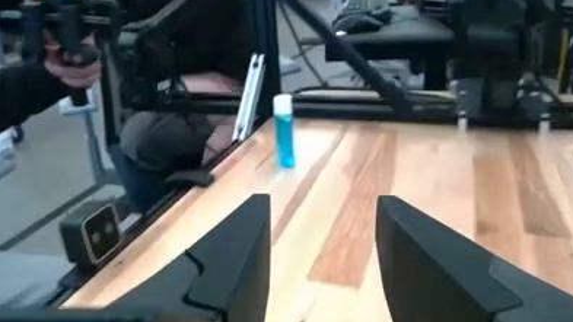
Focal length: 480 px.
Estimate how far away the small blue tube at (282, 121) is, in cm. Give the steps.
Physical size ≈ 9.5 cm
Edges: (281, 95), (286, 167)
Apparent size = √((286 - 281)² + (167 - 95)²) = 72 px
Depth = focal length · physical size / apparent size = 480 · 9.5 / 72 = 63.3 cm
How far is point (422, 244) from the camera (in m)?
0.079
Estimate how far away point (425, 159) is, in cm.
60.7
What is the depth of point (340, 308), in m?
0.364
